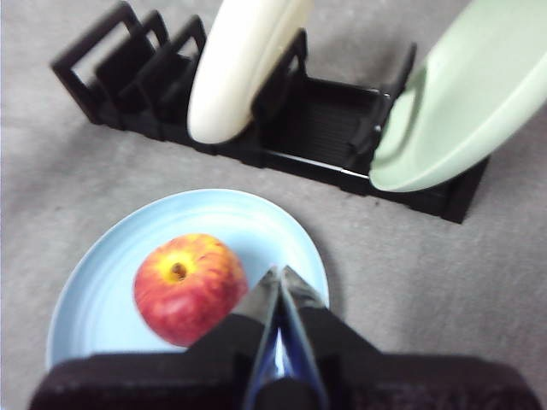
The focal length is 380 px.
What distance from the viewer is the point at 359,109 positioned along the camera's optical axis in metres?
0.386

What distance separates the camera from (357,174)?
0.318 metres

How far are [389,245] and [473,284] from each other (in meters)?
0.063

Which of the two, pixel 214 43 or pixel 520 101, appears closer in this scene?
pixel 520 101

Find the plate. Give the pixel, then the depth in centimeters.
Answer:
(256,230), 32.1 centimeters

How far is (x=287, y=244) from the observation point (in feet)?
1.004

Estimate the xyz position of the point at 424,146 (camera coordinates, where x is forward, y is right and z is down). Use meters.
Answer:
(0.301, 0.112, -0.045)

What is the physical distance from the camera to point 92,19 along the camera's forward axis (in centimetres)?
57.4

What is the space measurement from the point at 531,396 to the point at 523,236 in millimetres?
278

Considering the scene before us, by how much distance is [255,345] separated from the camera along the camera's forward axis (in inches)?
3.23

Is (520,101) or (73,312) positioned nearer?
(520,101)

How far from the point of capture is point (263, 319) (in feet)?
0.309

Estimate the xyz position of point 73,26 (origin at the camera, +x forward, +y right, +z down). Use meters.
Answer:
(0.571, -0.305, -0.263)

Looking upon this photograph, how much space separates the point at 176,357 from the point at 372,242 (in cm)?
26.5

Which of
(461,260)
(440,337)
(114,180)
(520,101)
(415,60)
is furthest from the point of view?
(415,60)

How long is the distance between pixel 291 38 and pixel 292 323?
11.74 inches

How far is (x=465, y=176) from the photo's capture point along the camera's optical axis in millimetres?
263

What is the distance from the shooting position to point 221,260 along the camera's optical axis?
240mm
